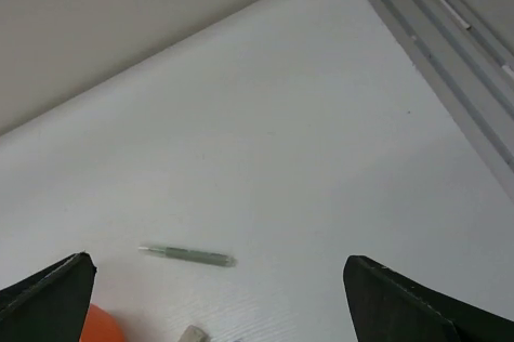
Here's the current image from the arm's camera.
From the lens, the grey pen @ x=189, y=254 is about 48 cm away.
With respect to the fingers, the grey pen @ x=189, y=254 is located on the left.
